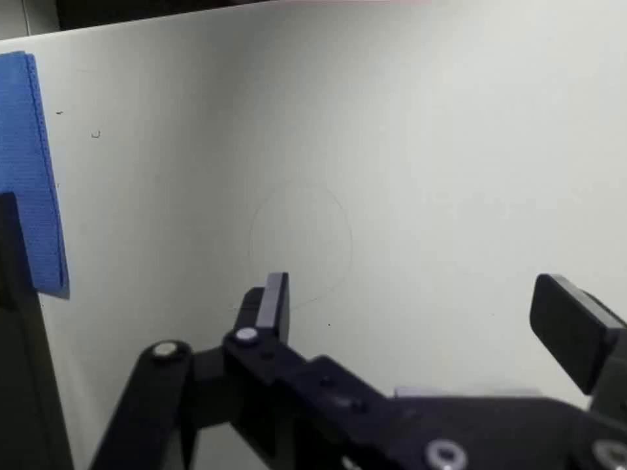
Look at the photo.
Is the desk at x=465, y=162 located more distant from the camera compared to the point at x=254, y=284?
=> no
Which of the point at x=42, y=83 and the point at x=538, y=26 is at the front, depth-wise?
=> Pretty sure it's the point at x=538, y=26.
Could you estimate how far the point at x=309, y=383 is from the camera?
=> 3.5 in.
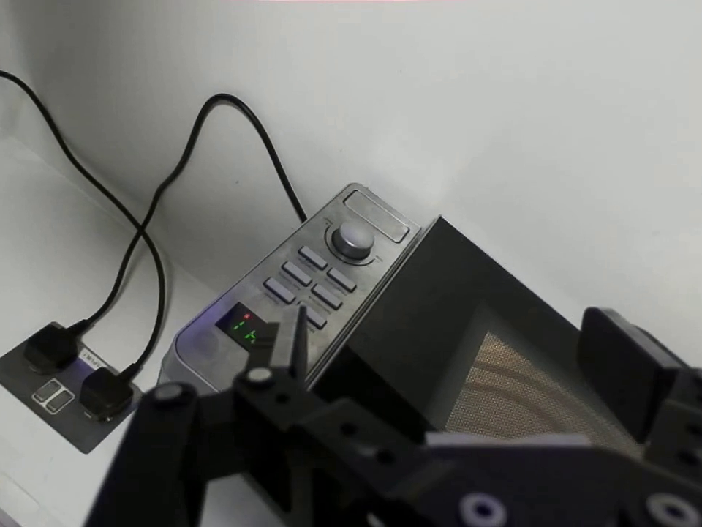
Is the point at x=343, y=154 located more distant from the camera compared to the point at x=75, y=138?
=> no
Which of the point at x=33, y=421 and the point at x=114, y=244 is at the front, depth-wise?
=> Pretty sure it's the point at x=33, y=421.
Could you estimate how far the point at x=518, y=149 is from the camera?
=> 15.3 in.
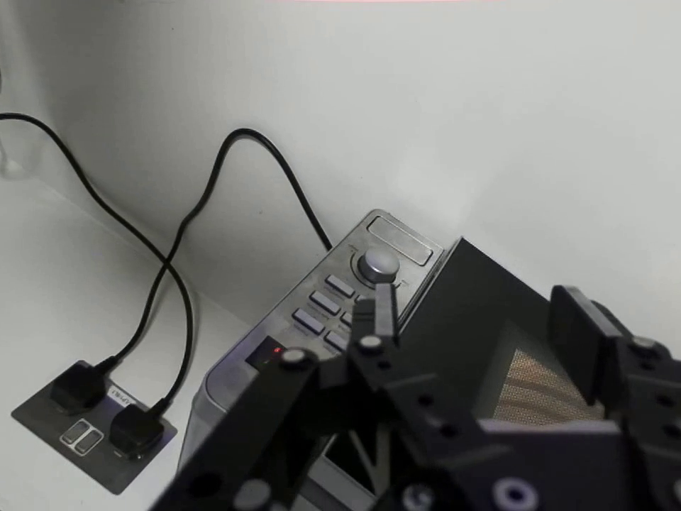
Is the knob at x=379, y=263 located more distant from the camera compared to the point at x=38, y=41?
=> no
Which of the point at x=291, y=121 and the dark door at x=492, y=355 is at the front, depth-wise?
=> Pretty sure it's the dark door at x=492, y=355.
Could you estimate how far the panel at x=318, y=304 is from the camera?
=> 13.8 in.
